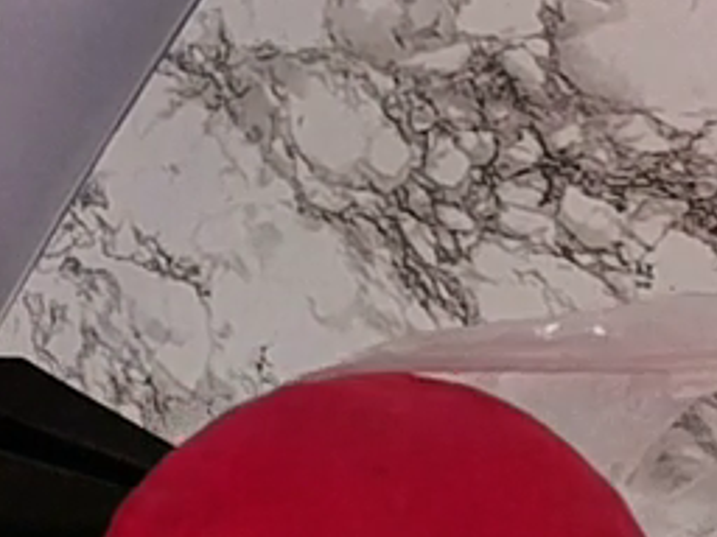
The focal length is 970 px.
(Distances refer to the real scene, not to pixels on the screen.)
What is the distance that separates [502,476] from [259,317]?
1.539 ft

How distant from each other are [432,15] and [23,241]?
1.326ft

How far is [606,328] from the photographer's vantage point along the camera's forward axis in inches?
16.97

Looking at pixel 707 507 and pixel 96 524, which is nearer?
pixel 96 524

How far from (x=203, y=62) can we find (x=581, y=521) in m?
0.624

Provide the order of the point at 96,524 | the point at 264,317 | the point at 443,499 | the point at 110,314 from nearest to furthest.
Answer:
1. the point at 443,499
2. the point at 96,524
3. the point at 264,317
4. the point at 110,314

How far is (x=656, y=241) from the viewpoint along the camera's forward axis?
430mm

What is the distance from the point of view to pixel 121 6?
750 millimetres

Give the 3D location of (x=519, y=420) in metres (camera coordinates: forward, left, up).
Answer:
(0.101, -0.017, -0.016)

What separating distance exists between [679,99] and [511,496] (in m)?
0.399

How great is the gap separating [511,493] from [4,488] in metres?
0.092

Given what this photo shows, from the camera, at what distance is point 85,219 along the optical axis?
0.692 metres

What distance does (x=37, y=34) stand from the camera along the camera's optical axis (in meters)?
0.712

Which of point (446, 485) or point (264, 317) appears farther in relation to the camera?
point (264, 317)

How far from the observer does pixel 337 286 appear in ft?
1.741

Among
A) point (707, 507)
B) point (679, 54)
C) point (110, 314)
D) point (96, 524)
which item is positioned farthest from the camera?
point (110, 314)

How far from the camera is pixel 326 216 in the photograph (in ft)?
1.819

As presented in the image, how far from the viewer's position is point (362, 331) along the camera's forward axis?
1.676 feet

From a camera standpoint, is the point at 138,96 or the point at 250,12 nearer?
the point at 250,12

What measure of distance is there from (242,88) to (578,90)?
24.9 cm

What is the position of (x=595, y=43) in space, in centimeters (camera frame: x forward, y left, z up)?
(48.8, -12.5, 11.7)

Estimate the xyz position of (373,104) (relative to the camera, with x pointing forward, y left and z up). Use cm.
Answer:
(56.3, -0.9, 9.6)

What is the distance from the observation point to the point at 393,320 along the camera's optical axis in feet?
1.650
